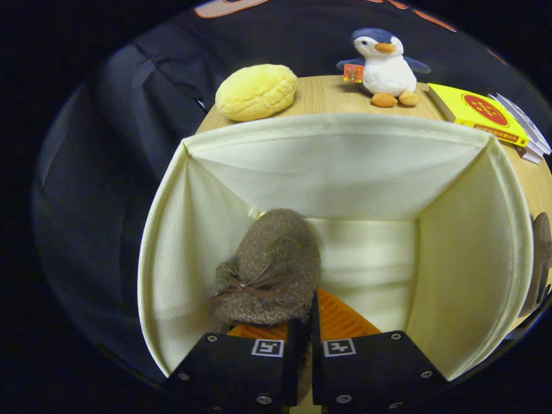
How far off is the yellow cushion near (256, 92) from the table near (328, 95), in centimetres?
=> Around 17.7 centimetres
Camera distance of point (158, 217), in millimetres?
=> Around 105 millimetres
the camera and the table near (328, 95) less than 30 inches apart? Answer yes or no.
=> Yes
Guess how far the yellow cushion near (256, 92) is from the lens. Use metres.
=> Around 0.274 metres
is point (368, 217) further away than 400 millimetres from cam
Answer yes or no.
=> No
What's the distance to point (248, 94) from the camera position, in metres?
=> Around 0.274 metres
